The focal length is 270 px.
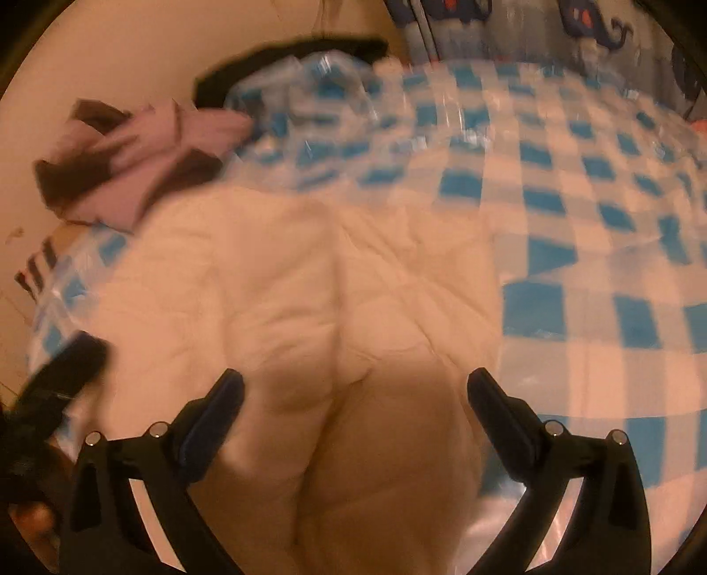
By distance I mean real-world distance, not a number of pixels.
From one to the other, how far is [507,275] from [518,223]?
0.282 ft

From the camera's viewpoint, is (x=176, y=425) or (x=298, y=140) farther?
(x=298, y=140)

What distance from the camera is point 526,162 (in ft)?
1.00

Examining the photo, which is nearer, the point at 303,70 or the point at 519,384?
the point at 519,384

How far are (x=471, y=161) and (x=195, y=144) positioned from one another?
1.565 ft

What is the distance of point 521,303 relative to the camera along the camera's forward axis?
0.624 ft

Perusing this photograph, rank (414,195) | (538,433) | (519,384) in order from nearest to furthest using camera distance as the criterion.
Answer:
(538,433) → (519,384) → (414,195)

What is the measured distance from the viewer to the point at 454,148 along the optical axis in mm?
353

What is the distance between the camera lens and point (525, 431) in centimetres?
6.2

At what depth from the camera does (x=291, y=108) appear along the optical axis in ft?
1.33

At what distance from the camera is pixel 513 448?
64 millimetres

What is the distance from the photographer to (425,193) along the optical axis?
317 mm

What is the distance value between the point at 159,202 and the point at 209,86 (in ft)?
1.18

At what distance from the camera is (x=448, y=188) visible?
313 millimetres

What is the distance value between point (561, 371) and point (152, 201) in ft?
1.85

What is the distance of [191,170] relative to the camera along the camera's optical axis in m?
0.38

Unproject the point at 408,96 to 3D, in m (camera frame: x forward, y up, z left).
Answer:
(0.413, 0.382, -0.105)

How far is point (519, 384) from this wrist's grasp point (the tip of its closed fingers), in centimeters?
11.7

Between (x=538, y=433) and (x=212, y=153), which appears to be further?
(x=212, y=153)

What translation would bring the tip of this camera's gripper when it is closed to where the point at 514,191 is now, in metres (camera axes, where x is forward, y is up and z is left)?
(0.154, 0.167, -0.200)

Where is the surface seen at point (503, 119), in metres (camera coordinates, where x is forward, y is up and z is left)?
(0.348, 0.306, -0.260)

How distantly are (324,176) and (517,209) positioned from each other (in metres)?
0.28

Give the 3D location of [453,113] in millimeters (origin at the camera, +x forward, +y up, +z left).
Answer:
(382, 322, -175)

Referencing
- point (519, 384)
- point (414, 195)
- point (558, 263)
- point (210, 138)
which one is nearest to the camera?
point (519, 384)

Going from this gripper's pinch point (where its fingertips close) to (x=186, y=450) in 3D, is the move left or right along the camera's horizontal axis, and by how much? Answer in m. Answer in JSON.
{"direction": "left", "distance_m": 0.050}

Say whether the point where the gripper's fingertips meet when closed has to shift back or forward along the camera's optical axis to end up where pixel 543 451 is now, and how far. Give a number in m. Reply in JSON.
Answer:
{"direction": "back", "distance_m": 0.074}

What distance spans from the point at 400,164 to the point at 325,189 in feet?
0.38
